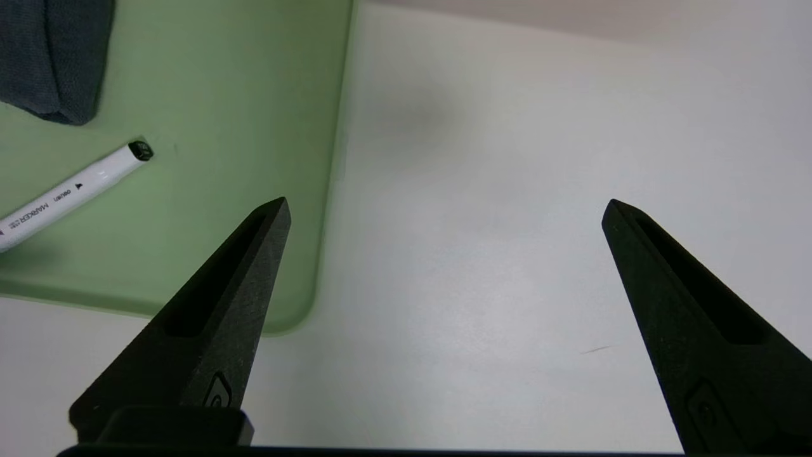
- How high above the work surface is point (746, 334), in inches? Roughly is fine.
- It's 8 in up.
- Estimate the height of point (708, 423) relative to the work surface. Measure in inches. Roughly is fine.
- It's 8 in up.
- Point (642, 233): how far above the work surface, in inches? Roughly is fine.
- Its height is 7 in.
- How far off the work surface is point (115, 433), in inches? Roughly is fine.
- Its height is 9 in.
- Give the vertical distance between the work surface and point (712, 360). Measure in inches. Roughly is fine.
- Its height is 8 in.
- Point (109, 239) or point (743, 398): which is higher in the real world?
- It's point (743, 398).
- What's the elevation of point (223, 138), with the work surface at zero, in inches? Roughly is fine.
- It's 0 in up.
